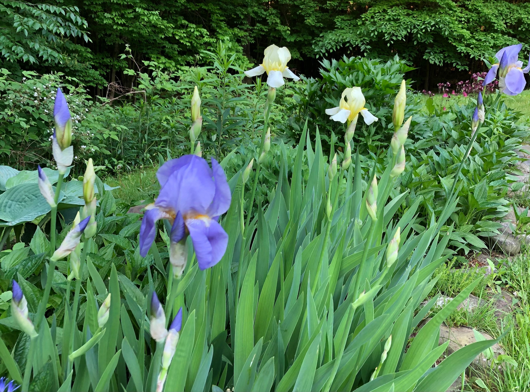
Prompt: Depth to the iris stem at (52,250), please.
A: 146.7cm
B: 314.8cm
C: 68.4cm
Response: C

Prompt: The flat stone at (465,340) or the unopened flower bud at (62,121), which one's closer?
A: the unopened flower bud
B: the flat stone
Response: A

Prompt: From this vantage point, how far off is the purple iris flower at (191,207)?
A: 57.2cm
B: 122.4cm
Response: A

Prompt: Which one is farther, camera-wise: the surface at (526,298) or the surface at (214,236)?
A: the surface at (214,236)
B: the surface at (526,298)
Response: B

Prompt: Identify the one closer to the camera: the surface at (218,248) or the surface at (278,63).
A: the surface at (218,248)
B: the surface at (278,63)
Response: A

Prompt: Say how far the unopened flower bud at (62,121) is from the iris stem at (52,250).
A: 9.5cm
B: 19.5cm
Response: B

